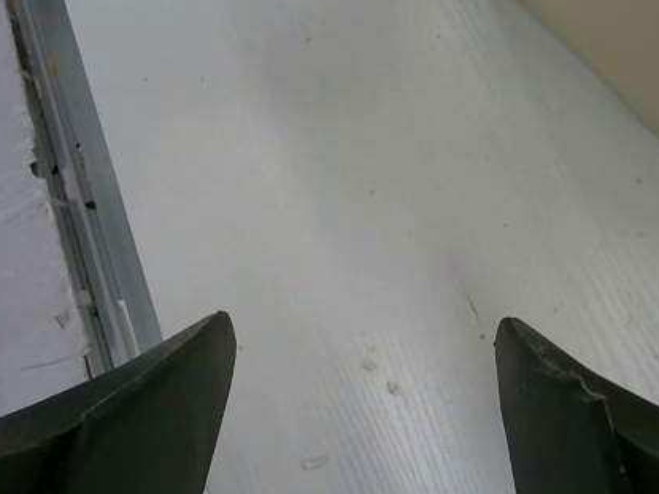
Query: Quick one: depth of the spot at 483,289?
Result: 11.0 in
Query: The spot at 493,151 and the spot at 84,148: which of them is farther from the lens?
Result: the spot at 84,148
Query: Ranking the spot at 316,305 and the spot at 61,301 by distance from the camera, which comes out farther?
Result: the spot at 61,301
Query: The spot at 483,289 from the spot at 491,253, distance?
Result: 0.7 in
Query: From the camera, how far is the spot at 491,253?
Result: 11.1 in
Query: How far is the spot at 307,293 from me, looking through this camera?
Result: 12.3 in
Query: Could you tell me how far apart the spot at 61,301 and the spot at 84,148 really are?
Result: 3.7 in
